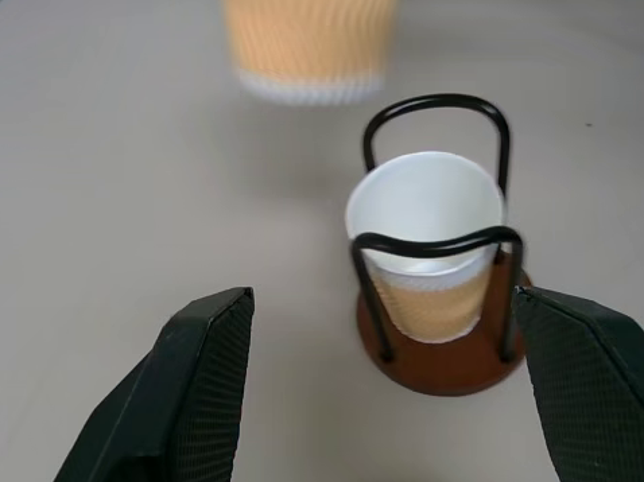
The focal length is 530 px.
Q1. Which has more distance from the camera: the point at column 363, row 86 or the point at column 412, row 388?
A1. The point at column 412, row 388.

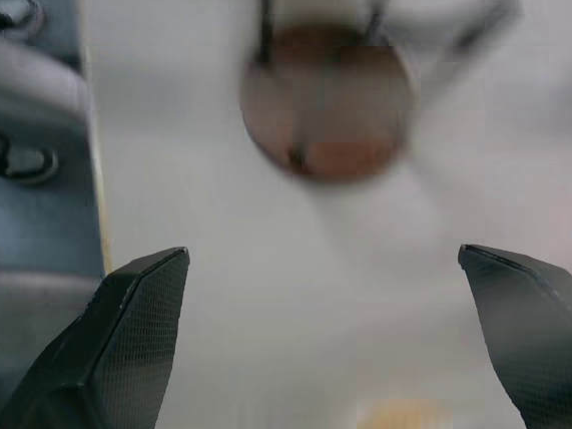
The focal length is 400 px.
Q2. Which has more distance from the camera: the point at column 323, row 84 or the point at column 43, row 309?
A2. The point at column 43, row 309.

